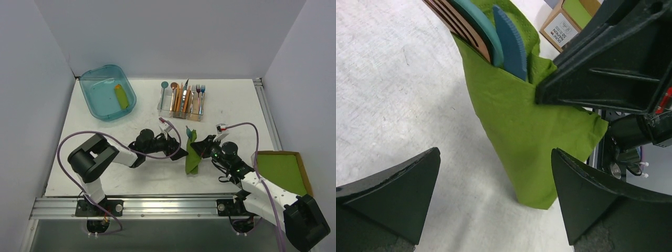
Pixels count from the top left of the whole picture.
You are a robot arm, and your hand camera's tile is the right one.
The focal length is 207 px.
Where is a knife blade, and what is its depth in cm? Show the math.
Location: (509, 44)
Edges: (505, 12), (518, 76)
Size in the image = √((518 − 505)² + (76 − 12)²) = 65 px
True size ≈ 3.5 cm
Depth = focal length × true size / size in the image = 207 × 3.5 / 65 = 11.1 cm
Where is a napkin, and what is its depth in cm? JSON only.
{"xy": [520, 130], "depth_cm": 15.1}
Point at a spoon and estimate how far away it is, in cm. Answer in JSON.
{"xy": [481, 26], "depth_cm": 9.4}
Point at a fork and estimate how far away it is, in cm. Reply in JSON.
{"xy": [482, 48], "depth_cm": 10.9}
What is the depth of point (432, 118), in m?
0.218
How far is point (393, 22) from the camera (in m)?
0.236
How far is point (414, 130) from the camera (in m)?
0.203
